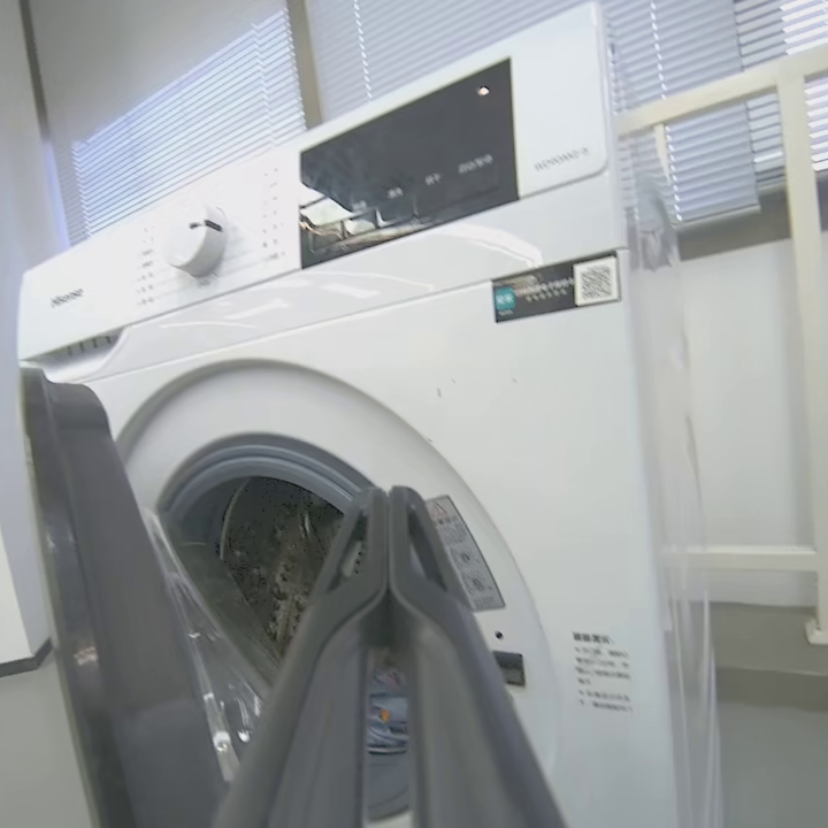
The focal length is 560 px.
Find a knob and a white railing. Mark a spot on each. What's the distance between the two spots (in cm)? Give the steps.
Knob: pixel (194, 248), depth ≈ 36.7 cm
White railing: pixel (823, 559), depth ≈ 92.1 cm
Gap in the image plane ≈ 94.5 cm
Depth gap = 92.1 − 36.7 = 55.4 cm
Distance = √(gap in the image plane² + depth gap²) = √(94.5² + 55.4²) = 109.5 cm
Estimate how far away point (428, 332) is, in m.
0.311
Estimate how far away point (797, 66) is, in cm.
73.7
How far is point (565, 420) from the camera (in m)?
0.284
